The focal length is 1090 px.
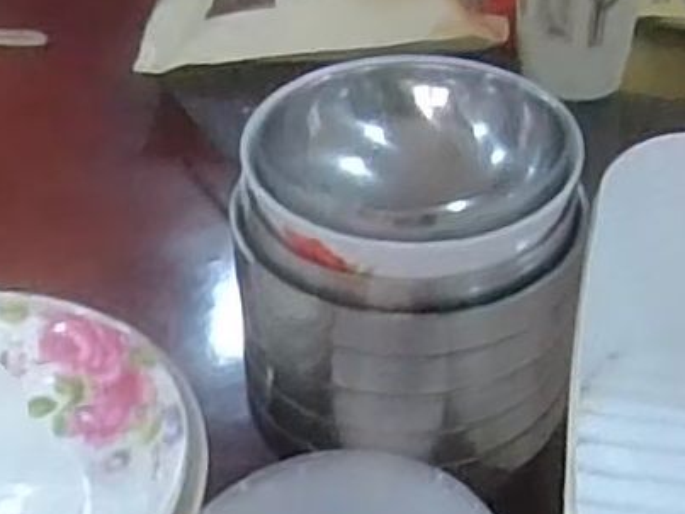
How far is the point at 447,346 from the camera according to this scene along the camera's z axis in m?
0.418

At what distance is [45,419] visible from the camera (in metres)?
0.456

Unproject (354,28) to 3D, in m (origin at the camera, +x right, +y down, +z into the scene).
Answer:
(0.010, -0.152, 0.721)

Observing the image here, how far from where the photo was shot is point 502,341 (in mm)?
421

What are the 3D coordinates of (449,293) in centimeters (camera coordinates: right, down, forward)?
(4.1, 1.3, 41.1)

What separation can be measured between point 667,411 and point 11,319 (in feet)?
0.932

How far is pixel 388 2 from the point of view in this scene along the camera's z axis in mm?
725

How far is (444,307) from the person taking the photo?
0.414 metres

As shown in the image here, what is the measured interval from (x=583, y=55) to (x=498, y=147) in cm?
27.0

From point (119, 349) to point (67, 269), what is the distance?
197 mm

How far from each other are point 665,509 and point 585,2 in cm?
32.2

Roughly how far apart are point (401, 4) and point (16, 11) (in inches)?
12.59

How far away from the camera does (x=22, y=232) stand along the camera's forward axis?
0.670 metres

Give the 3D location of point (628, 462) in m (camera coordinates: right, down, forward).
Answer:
(0.125, 0.089, 0.468)

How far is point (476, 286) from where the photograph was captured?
0.412m

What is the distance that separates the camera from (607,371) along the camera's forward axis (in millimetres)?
512

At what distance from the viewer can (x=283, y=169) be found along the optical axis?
0.411m
